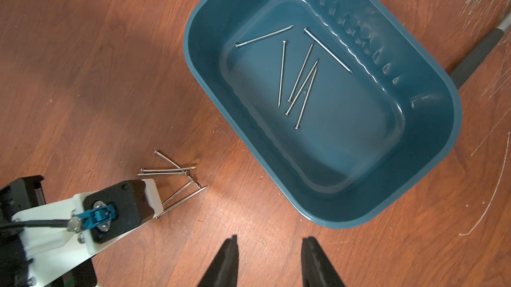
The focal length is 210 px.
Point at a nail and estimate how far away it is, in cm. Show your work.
Location: (306, 31)
Edge pixels: (304, 28), (351, 73)
Span in the image = sqrt((351 - 304)^2 + (73 - 28)^2) = 65 px
True span: about 7.4 cm
Depth = focal length * true span / span in the image = 210 * 7.4 / 65 = 23.9 cm
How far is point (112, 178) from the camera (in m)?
0.267
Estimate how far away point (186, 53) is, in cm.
19.0
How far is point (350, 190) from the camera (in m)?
0.218
